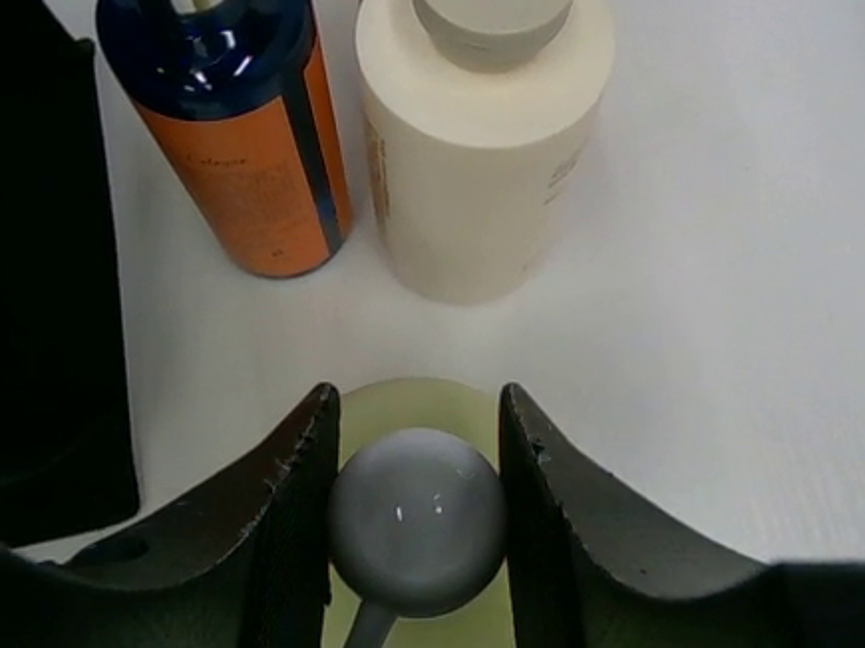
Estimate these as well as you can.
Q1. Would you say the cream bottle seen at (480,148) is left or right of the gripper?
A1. Right, no doubt.

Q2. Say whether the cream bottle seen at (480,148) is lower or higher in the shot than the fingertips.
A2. The cream bottle seen at (480,148) is higher in the shot.

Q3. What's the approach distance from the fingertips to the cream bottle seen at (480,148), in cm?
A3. Close to 7 centimetres.

